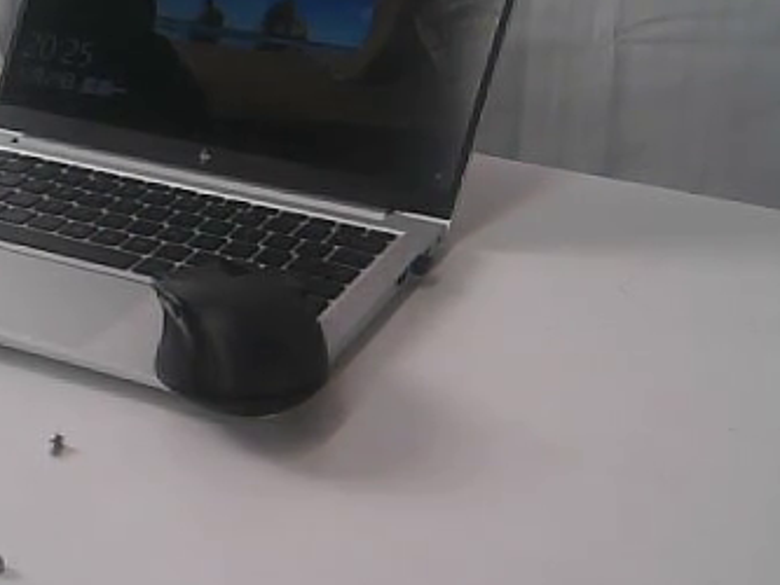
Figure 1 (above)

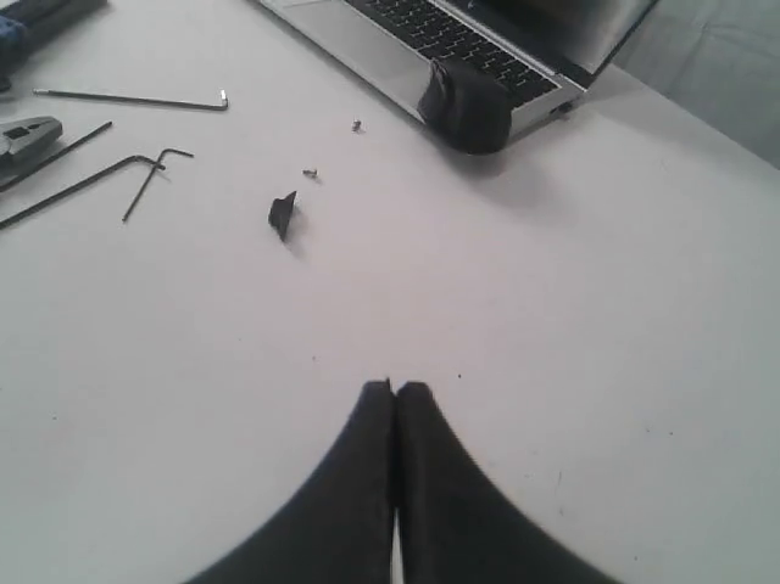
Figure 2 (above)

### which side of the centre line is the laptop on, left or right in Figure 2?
right

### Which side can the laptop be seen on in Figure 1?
left

